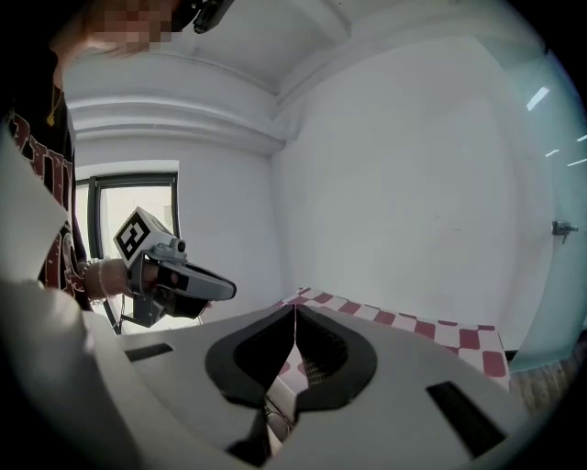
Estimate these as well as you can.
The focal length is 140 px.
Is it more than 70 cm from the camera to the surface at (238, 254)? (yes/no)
Yes
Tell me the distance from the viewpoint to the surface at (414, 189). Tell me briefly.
Approximately 71.1 cm.
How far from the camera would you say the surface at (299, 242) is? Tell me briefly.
148.2 cm, roughly.
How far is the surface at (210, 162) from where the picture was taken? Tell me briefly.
115.6 cm.
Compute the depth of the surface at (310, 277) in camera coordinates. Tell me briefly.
About 142.9 cm.
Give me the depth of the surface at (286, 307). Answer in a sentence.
Its depth is about 10.2 cm.
